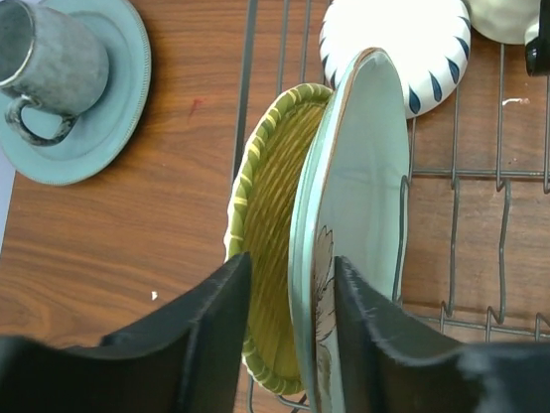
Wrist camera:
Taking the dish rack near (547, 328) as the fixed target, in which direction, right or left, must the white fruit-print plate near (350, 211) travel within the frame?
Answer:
Right.
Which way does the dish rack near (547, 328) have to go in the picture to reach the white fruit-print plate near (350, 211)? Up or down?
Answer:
Up.
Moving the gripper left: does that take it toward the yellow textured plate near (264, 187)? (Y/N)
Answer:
Y.
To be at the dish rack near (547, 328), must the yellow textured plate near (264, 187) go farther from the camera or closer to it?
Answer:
Farther.
